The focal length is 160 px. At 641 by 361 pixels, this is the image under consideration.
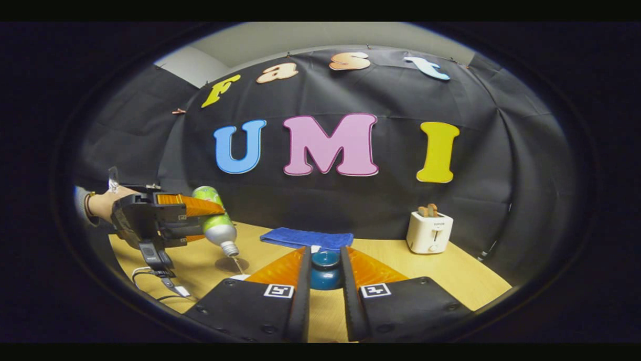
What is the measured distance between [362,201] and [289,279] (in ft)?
1.70

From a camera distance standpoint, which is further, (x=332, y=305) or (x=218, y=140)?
(x=218, y=140)

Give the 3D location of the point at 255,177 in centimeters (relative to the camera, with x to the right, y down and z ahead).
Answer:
(-29.2, -2.0, 67.0)

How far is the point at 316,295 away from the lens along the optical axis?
0.801 ft

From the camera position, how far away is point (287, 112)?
59.1 cm

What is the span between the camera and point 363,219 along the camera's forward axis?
0.57m

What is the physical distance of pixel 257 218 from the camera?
2.323ft

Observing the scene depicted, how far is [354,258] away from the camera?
0.375 feet

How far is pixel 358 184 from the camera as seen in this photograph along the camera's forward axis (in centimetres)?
56.1

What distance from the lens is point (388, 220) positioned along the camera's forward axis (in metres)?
0.55

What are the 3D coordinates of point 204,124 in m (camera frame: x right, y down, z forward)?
(-0.692, -0.411, 0.676)

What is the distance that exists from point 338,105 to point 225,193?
71.2 cm

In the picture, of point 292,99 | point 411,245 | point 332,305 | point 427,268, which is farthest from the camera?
point 292,99

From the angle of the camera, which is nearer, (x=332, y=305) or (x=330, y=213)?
(x=332, y=305)

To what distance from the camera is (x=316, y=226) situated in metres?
0.64

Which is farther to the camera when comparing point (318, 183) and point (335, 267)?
point (318, 183)

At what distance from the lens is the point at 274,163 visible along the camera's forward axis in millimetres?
637

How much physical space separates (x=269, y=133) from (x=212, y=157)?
0.38 meters

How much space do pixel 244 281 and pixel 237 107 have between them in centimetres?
85.7

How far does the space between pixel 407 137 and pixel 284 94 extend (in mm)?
544

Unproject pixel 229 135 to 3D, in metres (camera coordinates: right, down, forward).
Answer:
(-0.449, -0.268, 0.656)

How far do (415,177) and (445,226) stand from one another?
0.23 meters

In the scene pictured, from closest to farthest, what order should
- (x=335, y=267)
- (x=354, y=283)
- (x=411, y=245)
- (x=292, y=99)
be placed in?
1. (x=354, y=283)
2. (x=335, y=267)
3. (x=411, y=245)
4. (x=292, y=99)
